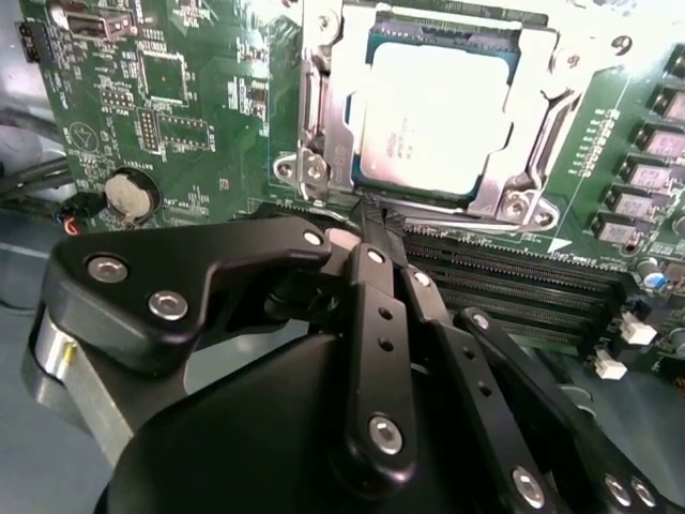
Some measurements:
Query: Tell me if point (x=79, y=306) is farther away than point (x=423, y=73).
a) Yes
b) No
Result: b
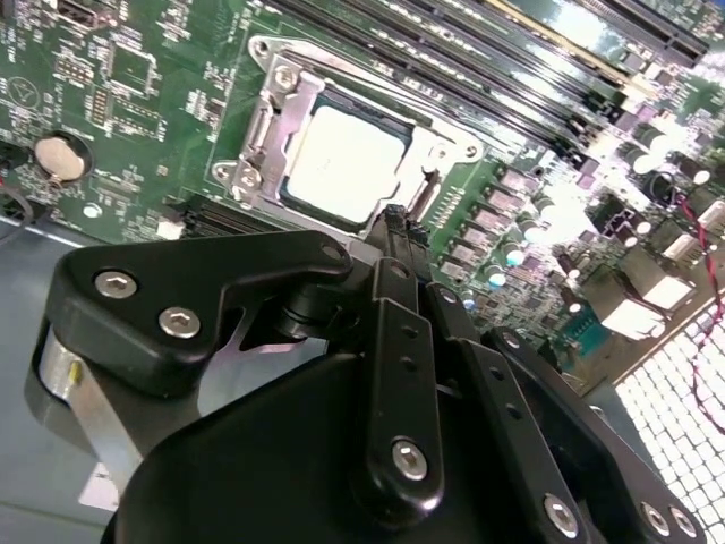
Query: Tell me if point (x=682, y=292) is farther away than point (x=229, y=256).
a) Yes
b) No
Result: a
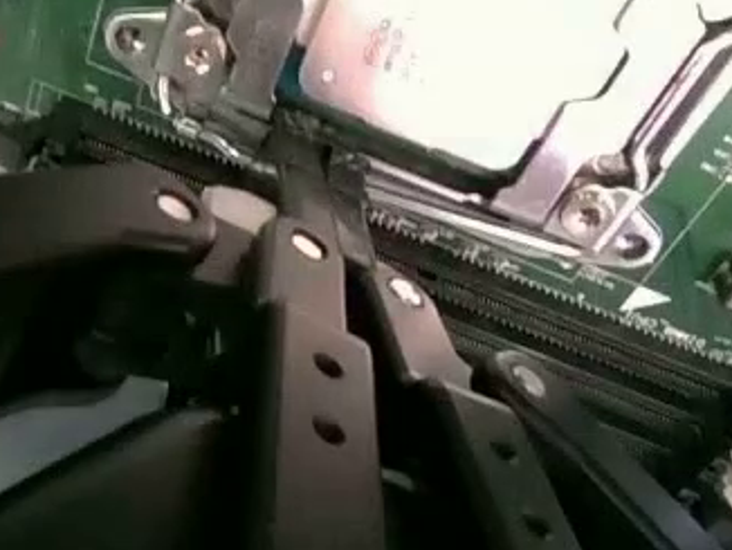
Query: Tell me if point (x=364, y=389) is farther away than point (x=596, y=149).
a) No
b) Yes
Result: a
